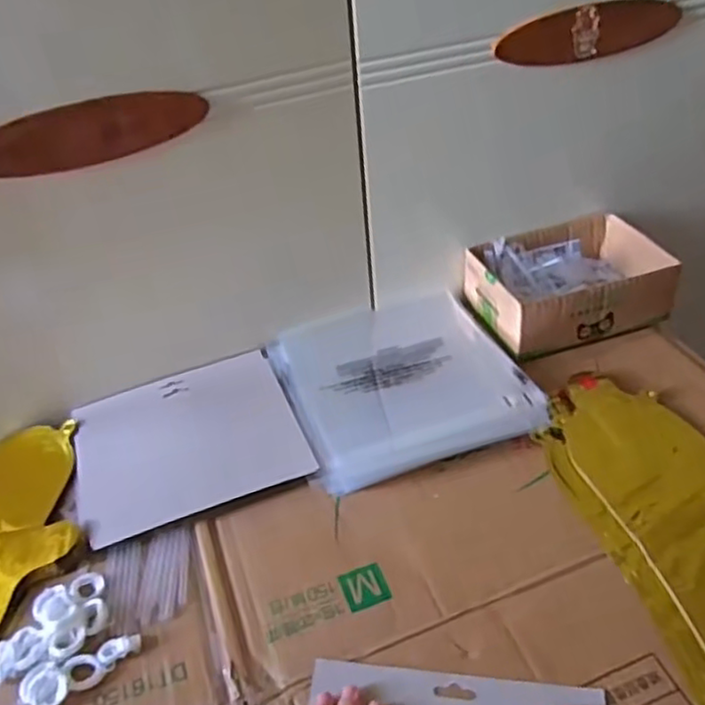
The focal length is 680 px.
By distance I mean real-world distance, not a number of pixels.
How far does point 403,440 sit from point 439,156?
1.017 ft

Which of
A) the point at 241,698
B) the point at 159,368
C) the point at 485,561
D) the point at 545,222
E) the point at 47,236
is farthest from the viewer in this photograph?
the point at 545,222

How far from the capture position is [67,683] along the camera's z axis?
18.62 inches

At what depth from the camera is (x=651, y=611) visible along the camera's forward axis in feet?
1.606

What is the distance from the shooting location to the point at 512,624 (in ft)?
1.619

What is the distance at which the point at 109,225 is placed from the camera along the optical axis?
2.123ft

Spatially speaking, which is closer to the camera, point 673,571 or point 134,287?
point 673,571

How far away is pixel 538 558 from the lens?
1.748 ft

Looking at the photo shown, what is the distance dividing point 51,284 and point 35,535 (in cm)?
23.1

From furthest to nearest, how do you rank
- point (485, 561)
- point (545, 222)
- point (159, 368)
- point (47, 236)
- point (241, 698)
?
point (545, 222), point (159, 368), point (47, 236), point (485, 561), point (241, 698)

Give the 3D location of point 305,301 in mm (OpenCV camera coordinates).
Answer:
(-51, -56, 740)

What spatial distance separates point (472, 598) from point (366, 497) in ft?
0.404

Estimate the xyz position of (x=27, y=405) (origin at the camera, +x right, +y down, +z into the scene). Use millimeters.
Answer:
(-321, 52, 670)

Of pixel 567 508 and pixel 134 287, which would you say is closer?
pixel 567 508

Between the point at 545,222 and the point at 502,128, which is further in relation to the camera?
the point at 545,222

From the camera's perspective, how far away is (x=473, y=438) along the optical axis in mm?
610

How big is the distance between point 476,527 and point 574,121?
0.451 meters

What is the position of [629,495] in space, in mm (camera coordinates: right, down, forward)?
(229, 118, 562)

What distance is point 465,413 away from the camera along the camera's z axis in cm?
62.9

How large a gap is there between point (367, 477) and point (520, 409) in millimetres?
154

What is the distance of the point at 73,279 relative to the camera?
0.652 metres

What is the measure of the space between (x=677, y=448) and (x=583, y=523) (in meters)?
0.112

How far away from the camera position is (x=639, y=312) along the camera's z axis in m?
0.706
